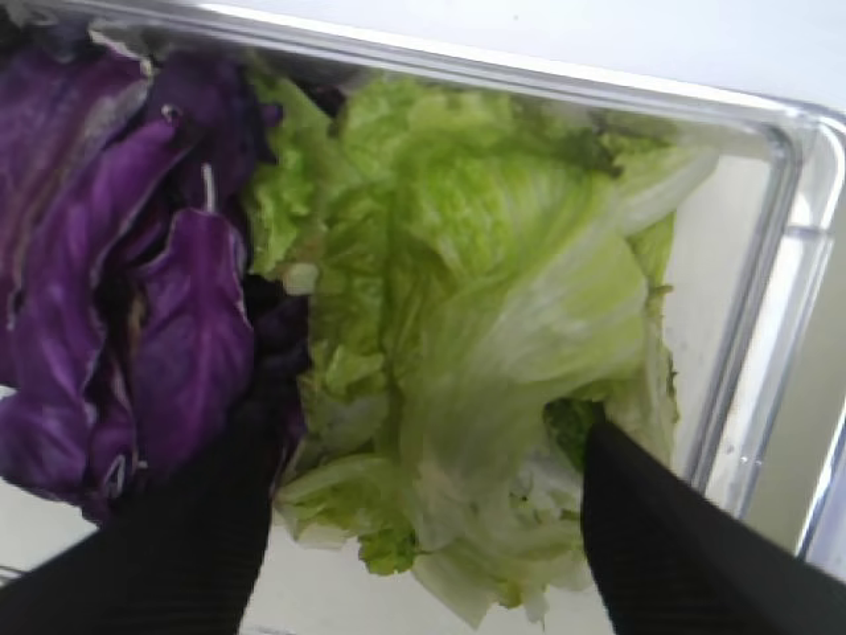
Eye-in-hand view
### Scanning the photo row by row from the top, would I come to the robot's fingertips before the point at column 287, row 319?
No.

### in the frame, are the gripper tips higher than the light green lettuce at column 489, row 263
No.

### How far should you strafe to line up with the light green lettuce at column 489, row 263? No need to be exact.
Right: 13 mm.

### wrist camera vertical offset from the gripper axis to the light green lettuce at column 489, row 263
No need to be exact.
Up: 34 mm.

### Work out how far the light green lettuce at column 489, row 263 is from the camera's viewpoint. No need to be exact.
127 mm.

